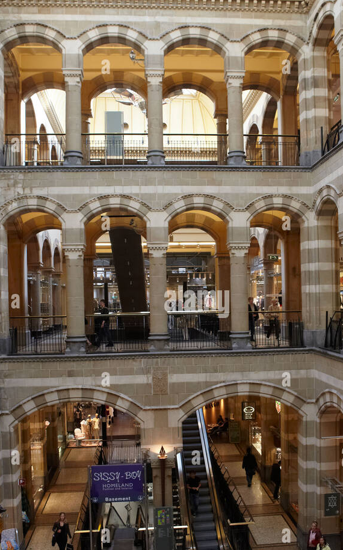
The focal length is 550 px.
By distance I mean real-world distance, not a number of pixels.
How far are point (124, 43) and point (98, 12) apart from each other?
1.01 m

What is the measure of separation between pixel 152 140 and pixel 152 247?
305cm

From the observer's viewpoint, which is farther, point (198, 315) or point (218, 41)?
point (198, 315)

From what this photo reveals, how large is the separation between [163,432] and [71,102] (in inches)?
375

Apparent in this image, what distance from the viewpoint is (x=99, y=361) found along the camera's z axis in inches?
588

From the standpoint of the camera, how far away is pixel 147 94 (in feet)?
55.1

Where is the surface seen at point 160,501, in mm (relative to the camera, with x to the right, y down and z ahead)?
(-297, 6184, 14584)

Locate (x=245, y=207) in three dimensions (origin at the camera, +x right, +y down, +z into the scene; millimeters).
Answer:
(2105, -1915, 15864)

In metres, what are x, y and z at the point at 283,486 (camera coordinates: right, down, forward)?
(3.79, 7.19, 17.98)

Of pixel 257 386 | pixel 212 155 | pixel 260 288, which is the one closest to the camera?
pixel 257 386

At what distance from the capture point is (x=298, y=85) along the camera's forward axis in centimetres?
1807

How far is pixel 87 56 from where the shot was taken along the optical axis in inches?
753

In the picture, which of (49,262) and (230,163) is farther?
(49,262)

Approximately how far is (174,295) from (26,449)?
1384 cm

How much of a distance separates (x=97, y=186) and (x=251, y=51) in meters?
7.03

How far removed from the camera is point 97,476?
14022mm

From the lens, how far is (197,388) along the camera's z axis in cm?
1503

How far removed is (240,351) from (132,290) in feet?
20.1

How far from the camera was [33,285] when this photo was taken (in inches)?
1033

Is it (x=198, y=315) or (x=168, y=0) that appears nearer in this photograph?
(x=168, y=0)

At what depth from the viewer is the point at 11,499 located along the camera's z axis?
14.6 metres

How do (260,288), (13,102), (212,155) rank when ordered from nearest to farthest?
(13,102) → (212,155) → (260,288)

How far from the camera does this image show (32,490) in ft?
59.8
